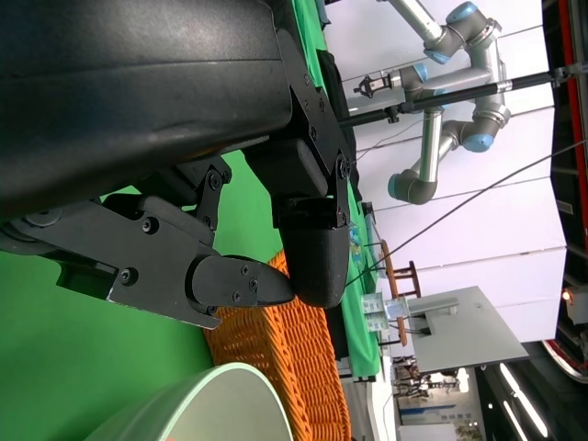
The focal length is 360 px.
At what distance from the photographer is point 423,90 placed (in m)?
1.362

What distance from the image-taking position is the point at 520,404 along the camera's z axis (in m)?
4.922

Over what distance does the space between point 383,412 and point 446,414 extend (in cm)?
452.9

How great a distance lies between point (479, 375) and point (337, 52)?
490.9cm

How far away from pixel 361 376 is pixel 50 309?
906 millimetres

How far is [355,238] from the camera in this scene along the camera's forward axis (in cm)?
103.0

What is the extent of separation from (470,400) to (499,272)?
3759 millimetres

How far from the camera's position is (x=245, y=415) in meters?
0.262

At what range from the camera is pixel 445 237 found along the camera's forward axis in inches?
78.56

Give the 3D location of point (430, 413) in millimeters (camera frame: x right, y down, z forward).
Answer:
(1801, 2657, 4911)

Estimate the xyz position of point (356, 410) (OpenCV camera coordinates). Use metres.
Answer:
(0.166, 0.549, 1.038)

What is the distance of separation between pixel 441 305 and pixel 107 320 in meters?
1.460

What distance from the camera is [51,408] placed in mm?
197

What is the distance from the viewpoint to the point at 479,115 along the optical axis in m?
1.541

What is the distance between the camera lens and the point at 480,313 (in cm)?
141.2

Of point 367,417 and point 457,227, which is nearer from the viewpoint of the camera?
point 367,417

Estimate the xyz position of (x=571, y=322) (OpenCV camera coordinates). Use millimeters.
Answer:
(3336, 1246, 4350)

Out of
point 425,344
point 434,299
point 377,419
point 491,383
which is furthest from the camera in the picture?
point 491,383

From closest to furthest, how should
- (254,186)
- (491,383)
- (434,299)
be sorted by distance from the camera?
1. (254,186)
2. (434,299)
3. (491,383)

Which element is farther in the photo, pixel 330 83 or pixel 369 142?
pixel 369 142

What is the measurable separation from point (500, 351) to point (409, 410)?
4.428 metres

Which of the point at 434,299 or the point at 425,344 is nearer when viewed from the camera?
the point at 425,344

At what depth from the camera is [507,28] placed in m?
1.668
